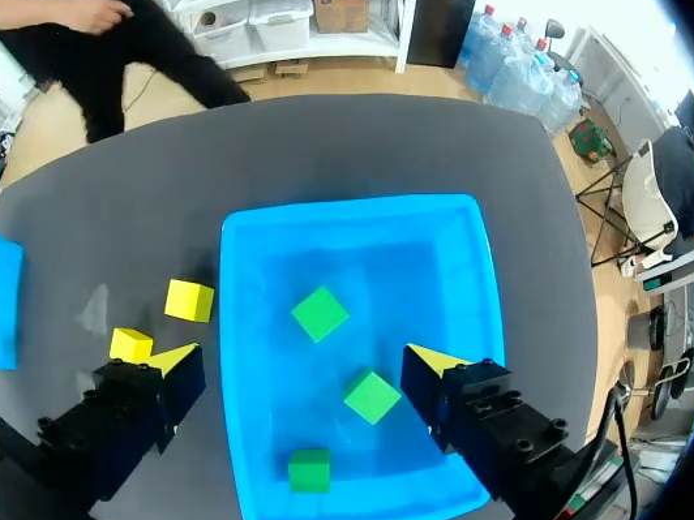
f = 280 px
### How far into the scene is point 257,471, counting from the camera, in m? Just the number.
0.141

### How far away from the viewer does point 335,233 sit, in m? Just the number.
0.191

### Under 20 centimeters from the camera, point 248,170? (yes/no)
no

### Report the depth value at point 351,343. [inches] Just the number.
8.3

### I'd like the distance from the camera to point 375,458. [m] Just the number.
0.189

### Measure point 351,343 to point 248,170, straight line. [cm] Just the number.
19.0

